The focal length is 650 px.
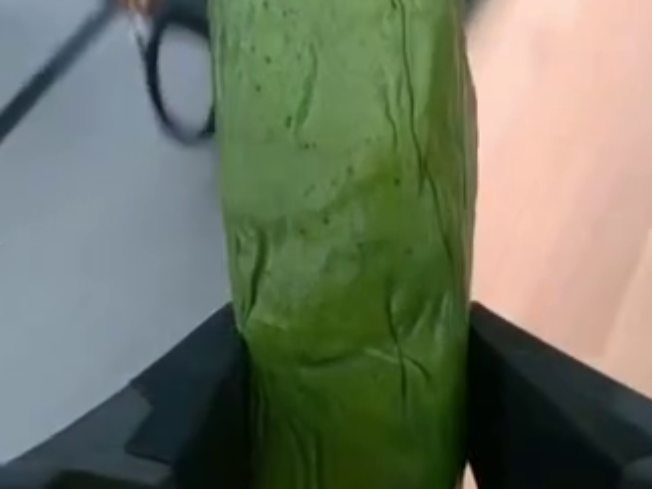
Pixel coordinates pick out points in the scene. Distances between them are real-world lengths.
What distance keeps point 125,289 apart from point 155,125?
416 mm

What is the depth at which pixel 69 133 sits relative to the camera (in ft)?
4.944

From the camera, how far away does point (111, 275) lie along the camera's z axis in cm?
131.5

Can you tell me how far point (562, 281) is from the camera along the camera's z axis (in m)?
0.351

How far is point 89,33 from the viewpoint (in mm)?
1657

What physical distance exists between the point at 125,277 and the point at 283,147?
4.265 ft

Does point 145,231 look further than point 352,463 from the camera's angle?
Yes

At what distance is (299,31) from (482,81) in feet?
1.184

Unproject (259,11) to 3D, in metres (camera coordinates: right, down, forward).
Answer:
(-0.008, -0.029, 0.079)

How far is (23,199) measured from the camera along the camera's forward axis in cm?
143.0

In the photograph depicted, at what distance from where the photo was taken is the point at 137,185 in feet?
4.638

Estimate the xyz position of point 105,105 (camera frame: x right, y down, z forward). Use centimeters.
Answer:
(-53.6, -33.8, 153.5)

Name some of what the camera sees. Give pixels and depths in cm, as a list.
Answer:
- cucumber (342, 161): 7.9 cm

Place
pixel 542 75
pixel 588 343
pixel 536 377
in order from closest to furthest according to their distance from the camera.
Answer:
pixel 536 377
pixel 588 343
pixel 542 75

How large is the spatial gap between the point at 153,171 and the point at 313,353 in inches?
55.43

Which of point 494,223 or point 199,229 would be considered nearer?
point 494,223

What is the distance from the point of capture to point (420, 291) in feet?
0.272

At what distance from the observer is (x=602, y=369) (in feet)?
1.081
